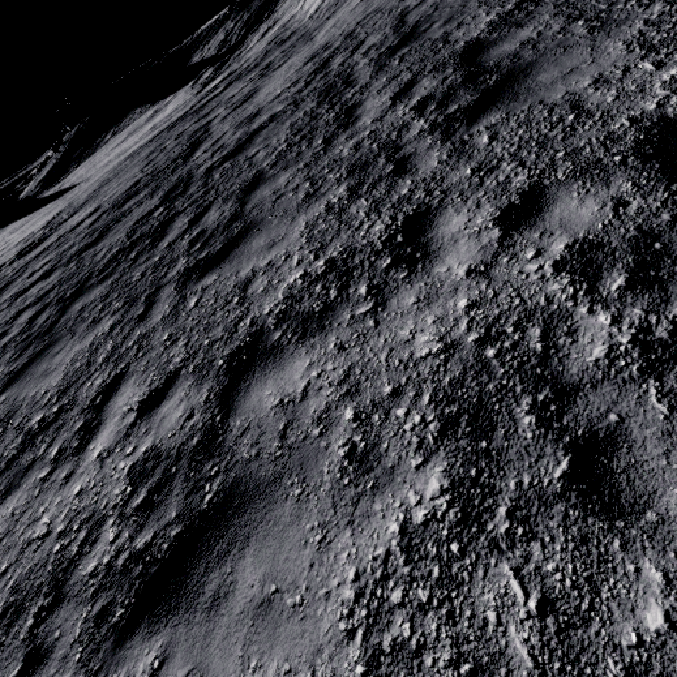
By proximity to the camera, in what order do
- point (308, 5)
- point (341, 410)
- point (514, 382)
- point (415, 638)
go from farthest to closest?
point (308, 5) > point (341, 410) > point (514, 382) > point (415, 638)

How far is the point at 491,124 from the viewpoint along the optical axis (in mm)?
4665

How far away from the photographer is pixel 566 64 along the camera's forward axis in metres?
4.65

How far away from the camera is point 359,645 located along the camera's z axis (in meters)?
2.22

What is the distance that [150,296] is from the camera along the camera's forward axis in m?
6.40

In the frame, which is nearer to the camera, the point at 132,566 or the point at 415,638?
the point at 415,638

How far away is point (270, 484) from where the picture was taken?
123 inches

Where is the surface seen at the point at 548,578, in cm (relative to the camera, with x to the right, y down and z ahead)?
(98, 111, 198)

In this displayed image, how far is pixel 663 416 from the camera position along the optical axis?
2.11 meters

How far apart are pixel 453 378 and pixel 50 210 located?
21126 mm

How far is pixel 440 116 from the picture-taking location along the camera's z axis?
538cm

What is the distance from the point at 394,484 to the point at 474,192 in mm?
2929

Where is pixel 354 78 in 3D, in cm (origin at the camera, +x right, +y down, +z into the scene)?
(32, -522, 811)

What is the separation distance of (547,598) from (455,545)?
465mm

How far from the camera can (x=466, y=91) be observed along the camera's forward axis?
17.9 ft

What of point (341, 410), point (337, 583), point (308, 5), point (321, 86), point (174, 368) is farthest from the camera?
point (308, 5)

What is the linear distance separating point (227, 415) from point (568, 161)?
3.85 m

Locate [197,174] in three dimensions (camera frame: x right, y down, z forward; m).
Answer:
(-3.19, -3.74, 9.38)

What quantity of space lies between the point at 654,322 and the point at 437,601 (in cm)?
199

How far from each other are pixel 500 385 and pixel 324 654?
1.79 metres

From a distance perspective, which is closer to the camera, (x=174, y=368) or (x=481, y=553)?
(x=481, y=553)

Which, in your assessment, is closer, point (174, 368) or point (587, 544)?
point (587, 544)

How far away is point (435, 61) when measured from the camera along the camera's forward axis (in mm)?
6625
